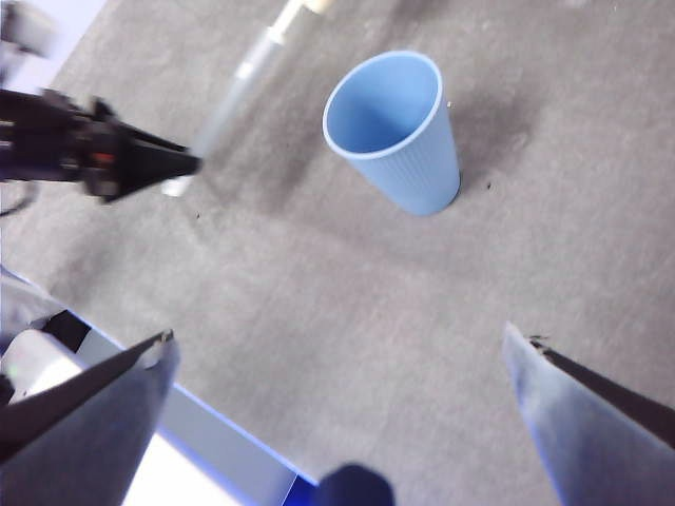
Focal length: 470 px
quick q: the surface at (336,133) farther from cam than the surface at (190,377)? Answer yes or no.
No
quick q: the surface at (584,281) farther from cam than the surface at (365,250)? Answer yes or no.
No
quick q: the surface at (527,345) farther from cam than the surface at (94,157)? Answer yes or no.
No
